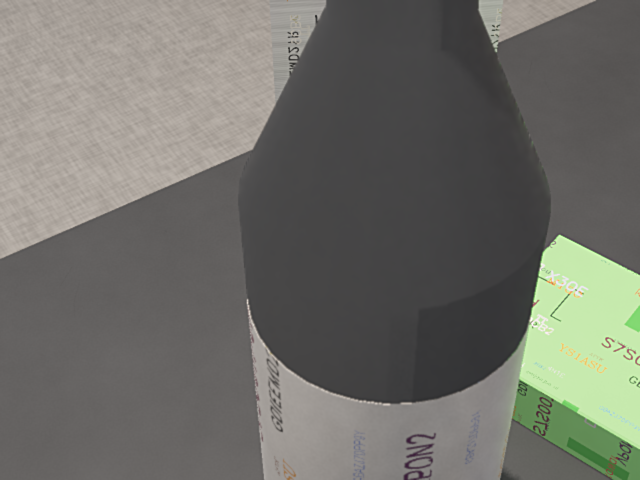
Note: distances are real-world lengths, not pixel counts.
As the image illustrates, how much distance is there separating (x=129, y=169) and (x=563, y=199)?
1429 millimetres

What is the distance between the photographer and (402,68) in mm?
215

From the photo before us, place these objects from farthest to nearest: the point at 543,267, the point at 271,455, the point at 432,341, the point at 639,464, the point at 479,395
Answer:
the point at 543,267
the point at 639,464
the point at 271,455
the point at 479,395
the point at 432,341

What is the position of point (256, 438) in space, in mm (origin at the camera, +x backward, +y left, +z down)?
(-432, 26, 80)

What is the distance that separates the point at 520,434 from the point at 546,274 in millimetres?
69

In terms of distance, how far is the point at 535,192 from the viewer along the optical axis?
24.6 centimetres

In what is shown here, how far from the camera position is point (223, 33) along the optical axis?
2163 mm

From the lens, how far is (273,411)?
11.47 inches

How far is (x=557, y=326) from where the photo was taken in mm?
435

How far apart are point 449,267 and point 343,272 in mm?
23

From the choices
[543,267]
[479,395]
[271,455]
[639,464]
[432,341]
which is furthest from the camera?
[543,267]

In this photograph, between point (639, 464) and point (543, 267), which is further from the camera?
point (543, 267)

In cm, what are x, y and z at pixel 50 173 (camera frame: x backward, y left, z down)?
(-187.5, 47.1, -11.6)

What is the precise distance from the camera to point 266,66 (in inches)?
82.02

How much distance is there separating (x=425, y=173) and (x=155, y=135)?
1.757m

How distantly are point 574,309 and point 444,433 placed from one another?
184 millimetres

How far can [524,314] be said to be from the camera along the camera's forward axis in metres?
0.264

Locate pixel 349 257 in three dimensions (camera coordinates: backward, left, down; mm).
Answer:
(-233, -6, 4)

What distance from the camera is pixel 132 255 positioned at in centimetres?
50.5

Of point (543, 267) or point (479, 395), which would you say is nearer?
point (479, 395)

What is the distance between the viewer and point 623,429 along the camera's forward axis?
0.400 m

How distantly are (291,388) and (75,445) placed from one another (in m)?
0.188

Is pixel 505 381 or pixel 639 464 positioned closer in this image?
pixel 505 381
